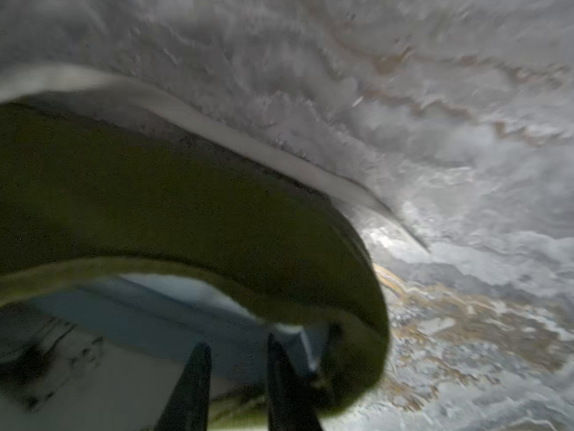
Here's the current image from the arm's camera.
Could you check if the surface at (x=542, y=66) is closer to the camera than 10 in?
yes
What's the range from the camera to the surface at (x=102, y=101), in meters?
roughly 0.114 m
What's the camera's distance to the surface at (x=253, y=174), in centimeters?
roughly 12.2 cm
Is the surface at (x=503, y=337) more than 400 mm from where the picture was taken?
no
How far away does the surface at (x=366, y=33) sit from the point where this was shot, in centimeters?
roughly 11.5 cm
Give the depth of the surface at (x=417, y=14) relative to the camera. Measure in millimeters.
roughly 114 mm
